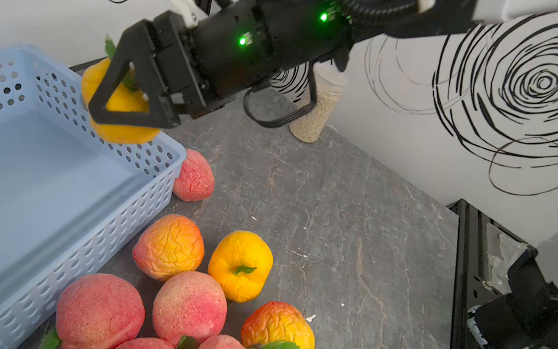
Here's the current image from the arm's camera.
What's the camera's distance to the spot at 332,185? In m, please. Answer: 0.555 m
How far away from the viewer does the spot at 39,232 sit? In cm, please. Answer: 29.9 cm
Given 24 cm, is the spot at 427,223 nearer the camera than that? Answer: no
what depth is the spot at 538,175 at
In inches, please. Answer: 24.4 in
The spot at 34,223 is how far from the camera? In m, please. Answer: 0.302 m
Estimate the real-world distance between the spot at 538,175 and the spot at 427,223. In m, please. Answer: 0.232 m
